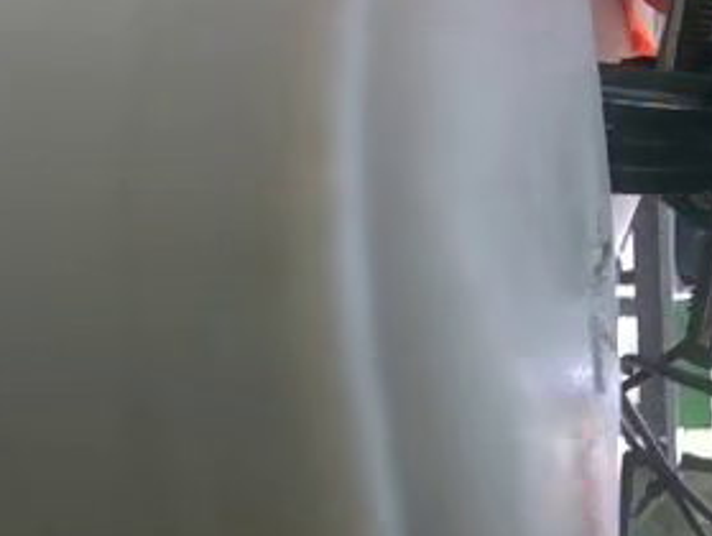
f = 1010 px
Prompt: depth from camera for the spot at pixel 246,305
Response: 0.060m.

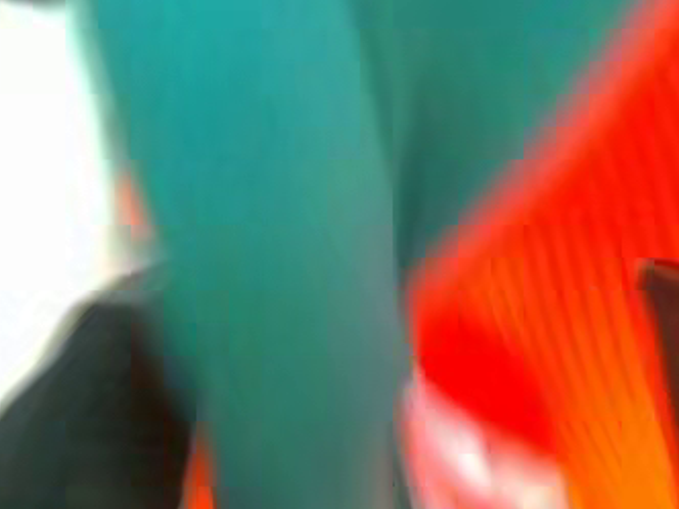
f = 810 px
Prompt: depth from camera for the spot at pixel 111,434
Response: 0.069m.

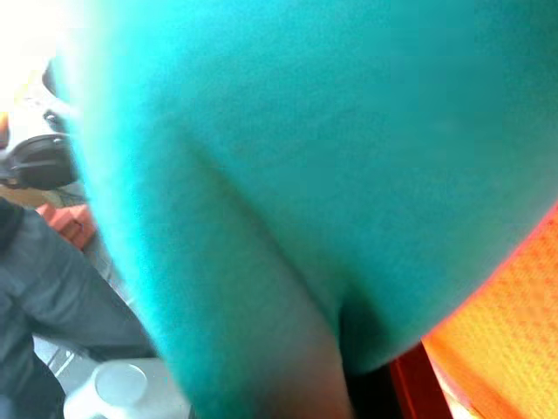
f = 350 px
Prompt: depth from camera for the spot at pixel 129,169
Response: 0.062m.

